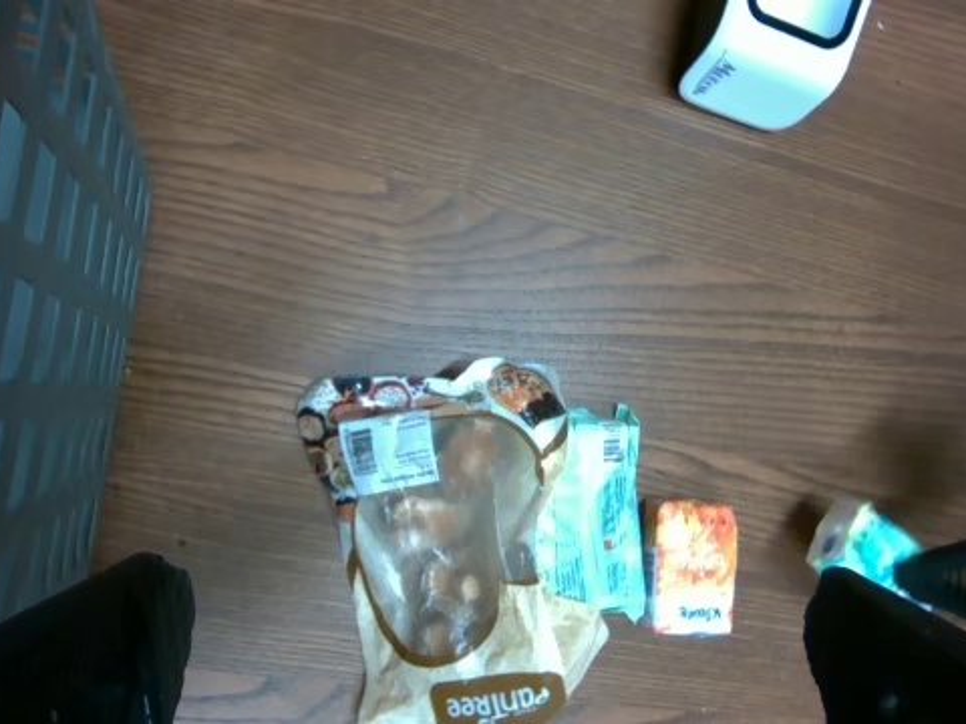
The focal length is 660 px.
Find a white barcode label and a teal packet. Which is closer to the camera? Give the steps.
White barcode label: at (391, 455), depth ≈ 33.7 cm
Teal packet: at (586, 529), depth ≈ 37.4 cm
Depths: 33.7 < 37.4
Closer: white barcode label
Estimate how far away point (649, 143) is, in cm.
43.0
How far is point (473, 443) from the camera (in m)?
0.34
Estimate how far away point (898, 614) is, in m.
0.08
